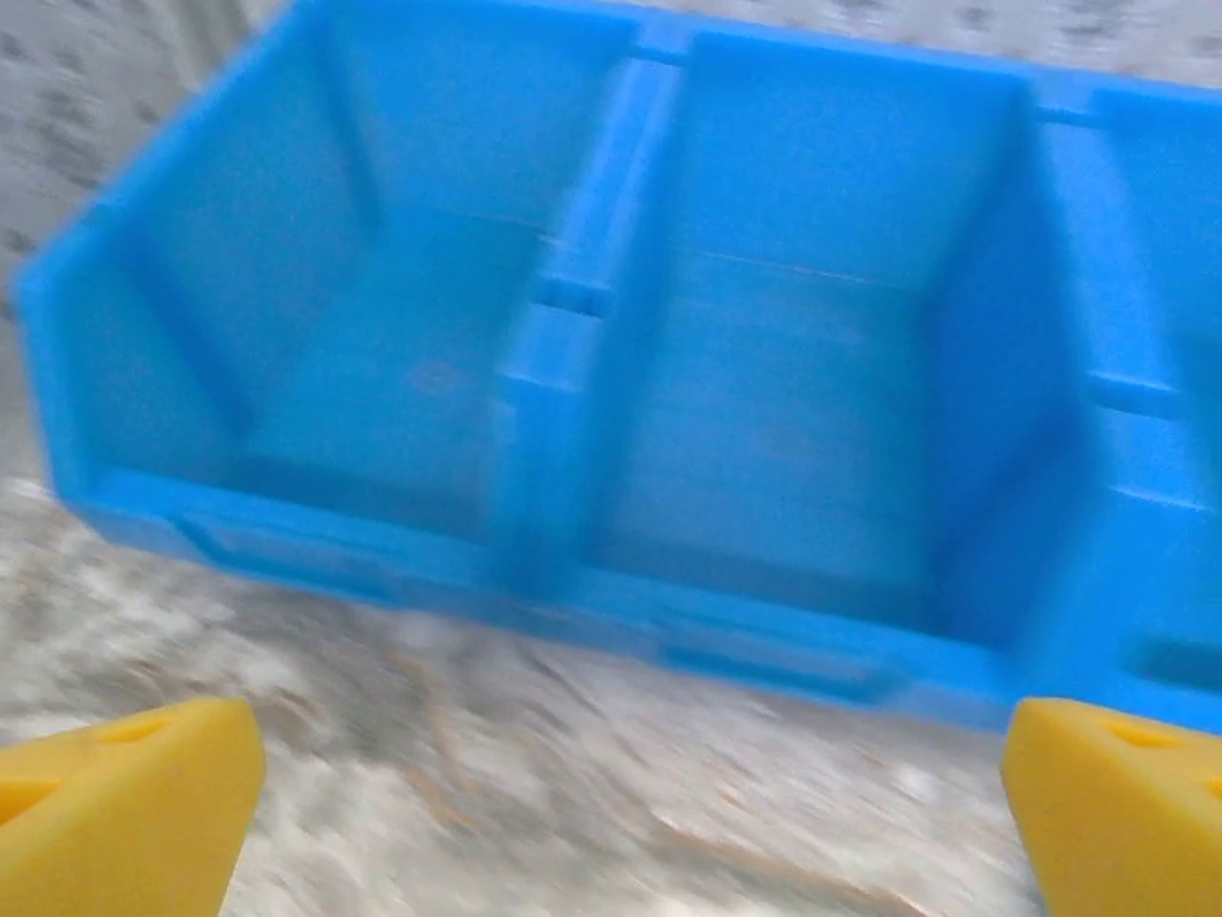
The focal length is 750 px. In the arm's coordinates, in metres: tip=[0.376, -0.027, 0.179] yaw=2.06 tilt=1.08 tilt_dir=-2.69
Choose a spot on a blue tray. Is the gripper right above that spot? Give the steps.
Blue tray: pixel (778, 362)
Going straight down, the gripper lands at: (600, 897)
Error right in the image: about 0.077 m
Error up in the image: about 0.214 m
Image right, in the arm's axes = (cos(yaw), sin(yaw)) = (cos(2.06), sin(2.06)) = (-0.470, 0.883)
Image up, in the arm's axes = (-sin(yaw), cos(yaw)) = (-0.883, -0.470)
Move = error right * image right + error up * image up = 0.077 * (-0.470, 0.883) + 0.214 * (-0.883, -0.470) = (-0.225, -0.033) m
Goal = tip + move = (0.376, -0.027) + (-0.225, -0.033) = (0.151, -0.060) m
Length of the move = sqrt((-0.225)^2 + (-0.033)^2) = 0.227 m
Lined up (within 0.02 m)? 0.227 >= 0.02, so no
